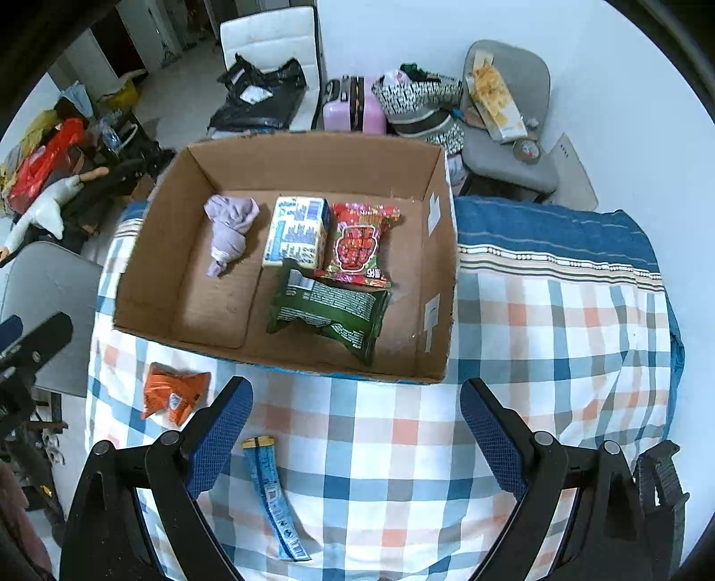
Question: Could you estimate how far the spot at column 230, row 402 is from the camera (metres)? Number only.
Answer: 0.089

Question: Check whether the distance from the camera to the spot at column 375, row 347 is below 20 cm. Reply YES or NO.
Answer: NO

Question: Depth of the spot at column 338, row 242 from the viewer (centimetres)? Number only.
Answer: 29.7

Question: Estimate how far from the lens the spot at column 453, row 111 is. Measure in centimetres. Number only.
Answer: 80.8

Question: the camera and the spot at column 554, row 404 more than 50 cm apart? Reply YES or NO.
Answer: NO

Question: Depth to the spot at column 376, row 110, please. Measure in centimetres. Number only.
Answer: 75.7

